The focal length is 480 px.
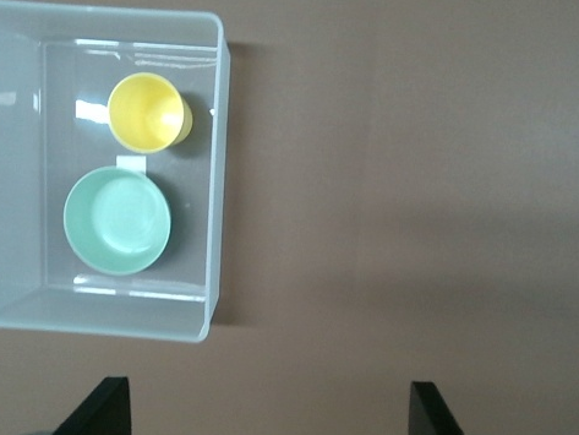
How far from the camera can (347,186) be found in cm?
55.8

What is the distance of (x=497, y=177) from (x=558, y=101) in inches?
4.28

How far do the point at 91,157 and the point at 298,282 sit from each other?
288 mm

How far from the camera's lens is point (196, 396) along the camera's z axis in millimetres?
597

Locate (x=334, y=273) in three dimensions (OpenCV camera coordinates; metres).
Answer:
(0.055, 0.068, 0.570)

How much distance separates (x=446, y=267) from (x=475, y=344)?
0.105 metres

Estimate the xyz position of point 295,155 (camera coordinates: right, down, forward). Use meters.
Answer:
(0.008, -0.073, 0.557)

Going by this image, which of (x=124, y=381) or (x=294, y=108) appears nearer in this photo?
(x=124, y=381)

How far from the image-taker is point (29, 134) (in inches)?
21.81

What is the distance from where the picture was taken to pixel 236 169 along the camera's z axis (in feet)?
1.848

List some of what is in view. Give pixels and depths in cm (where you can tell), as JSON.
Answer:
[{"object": "mint-green bowl", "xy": [118, 219], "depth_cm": 57.5}, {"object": "yellow cup", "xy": [149, 113], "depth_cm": 55.3}, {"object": "clear plastic bin", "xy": [3, 173]}]

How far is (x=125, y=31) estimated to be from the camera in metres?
0.509

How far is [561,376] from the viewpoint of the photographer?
57.1 centimetres

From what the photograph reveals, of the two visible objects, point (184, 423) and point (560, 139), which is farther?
point (184, 423)

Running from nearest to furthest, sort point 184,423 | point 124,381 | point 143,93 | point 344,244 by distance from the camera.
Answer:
point 124,381, point 143,93, point 344,244, point 184,423

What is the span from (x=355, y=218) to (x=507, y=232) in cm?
18.1

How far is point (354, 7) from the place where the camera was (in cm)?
53.4

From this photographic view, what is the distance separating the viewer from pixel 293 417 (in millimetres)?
594
